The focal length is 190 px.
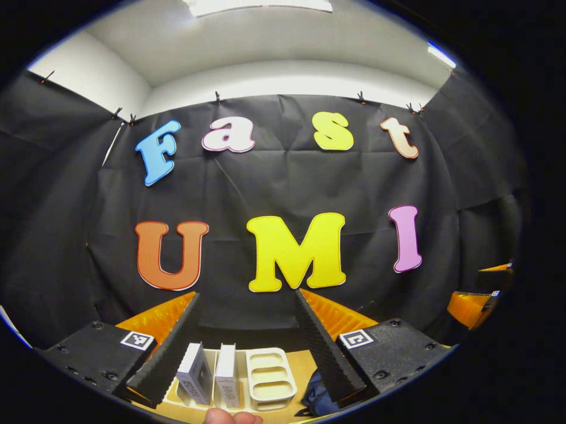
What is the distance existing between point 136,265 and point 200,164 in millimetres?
539

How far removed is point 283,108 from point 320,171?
1.418 feet

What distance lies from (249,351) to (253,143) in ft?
2.66

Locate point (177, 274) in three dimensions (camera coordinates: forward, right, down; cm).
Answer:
(55.2, -36.9, 25.8)

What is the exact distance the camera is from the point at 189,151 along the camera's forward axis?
68.9 cm

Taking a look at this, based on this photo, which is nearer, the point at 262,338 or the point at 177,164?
the point at 262,338

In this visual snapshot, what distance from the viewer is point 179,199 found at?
2.075ft

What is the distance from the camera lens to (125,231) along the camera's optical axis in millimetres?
559

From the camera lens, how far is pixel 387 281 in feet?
1.94

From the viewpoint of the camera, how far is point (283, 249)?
1.978 feet

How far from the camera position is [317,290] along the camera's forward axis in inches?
22.88

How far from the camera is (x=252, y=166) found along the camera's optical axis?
68.1cm

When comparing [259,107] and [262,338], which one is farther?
[259,107]

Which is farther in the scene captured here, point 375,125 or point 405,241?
point 375,125

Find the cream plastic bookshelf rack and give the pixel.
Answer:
(269, 376)

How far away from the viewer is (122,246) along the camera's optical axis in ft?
1.76

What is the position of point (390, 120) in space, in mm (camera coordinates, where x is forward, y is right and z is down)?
(759, 600, -542)

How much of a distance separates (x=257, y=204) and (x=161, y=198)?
392mm
